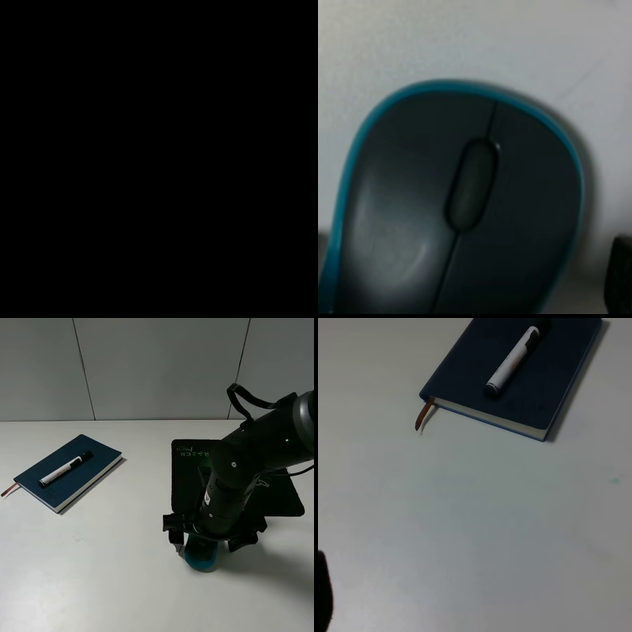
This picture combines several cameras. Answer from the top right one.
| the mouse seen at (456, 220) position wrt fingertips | 0cm to the right, then 3cm up, then 2cm back |
